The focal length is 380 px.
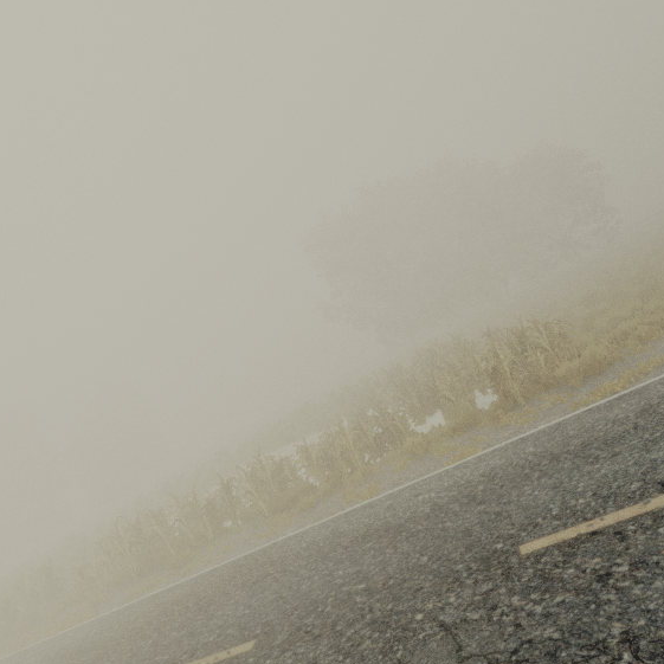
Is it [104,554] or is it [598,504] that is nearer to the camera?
[598,504]

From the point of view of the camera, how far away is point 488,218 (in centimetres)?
3394

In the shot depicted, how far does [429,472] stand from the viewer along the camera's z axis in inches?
343

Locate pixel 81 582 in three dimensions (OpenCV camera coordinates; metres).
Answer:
(-9.12, 9.18, 13.94)

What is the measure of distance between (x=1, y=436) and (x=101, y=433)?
9.34 m

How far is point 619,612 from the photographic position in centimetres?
310

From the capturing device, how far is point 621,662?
2.75 m

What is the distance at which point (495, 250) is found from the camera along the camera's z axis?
34878 millimetres

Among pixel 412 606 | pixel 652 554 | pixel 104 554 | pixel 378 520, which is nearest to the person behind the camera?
pixel 652 554

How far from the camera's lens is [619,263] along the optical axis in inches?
924

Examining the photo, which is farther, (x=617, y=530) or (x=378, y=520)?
(x=378, y=520)

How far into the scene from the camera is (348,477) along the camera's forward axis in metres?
11.5

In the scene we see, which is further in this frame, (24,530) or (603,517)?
(24,530)

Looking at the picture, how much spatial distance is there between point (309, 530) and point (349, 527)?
152 centimetres

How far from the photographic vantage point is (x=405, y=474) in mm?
9476

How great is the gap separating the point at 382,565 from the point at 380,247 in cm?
3493

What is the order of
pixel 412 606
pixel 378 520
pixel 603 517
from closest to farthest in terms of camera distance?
1. pixel 603 517
2. pixel 412 606
3. pixel 378 520

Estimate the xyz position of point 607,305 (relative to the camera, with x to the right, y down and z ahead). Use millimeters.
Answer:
(10830, -1013, 14363)
